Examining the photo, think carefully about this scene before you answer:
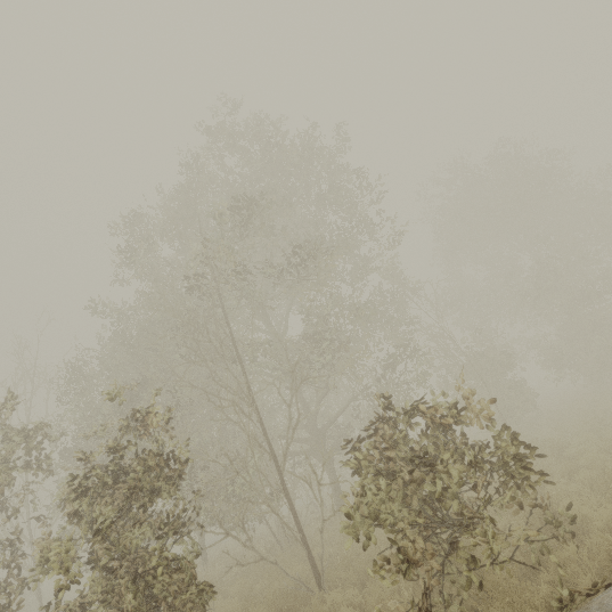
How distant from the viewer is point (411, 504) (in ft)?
17.6

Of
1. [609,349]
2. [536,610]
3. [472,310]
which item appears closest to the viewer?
[536,610]

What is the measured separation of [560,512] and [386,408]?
2712 millimetres

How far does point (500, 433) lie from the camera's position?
5.52 m

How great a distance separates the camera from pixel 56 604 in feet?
18.8

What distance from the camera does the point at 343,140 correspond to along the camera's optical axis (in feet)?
58.2

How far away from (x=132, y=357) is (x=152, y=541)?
8387 millimetres

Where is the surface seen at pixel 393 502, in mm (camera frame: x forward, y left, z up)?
(5187, -1255, -2828)

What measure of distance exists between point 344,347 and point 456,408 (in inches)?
307

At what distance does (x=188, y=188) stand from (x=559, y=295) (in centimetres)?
2198

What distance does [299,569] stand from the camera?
9550 millimetres

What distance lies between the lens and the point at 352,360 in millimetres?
13076

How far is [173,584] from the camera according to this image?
19.5 feet

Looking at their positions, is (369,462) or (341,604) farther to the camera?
(341,604)

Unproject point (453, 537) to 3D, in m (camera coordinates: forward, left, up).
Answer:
(5.16, -2.10, -3.32)

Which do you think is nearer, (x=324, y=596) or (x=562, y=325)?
(x=324, y=596)

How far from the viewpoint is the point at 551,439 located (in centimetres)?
1220

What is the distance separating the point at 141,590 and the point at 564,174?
31114 mm

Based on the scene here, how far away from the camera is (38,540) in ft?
18.7

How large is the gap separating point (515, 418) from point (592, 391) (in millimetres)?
7103

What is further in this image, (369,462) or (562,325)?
(562,325)

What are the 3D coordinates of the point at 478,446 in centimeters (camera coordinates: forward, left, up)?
(576, -271, -222)

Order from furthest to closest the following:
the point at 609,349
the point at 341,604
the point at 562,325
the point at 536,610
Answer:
the point at 562,325 → the point at 609,349 → the point at 341,604 → the point at 536,610
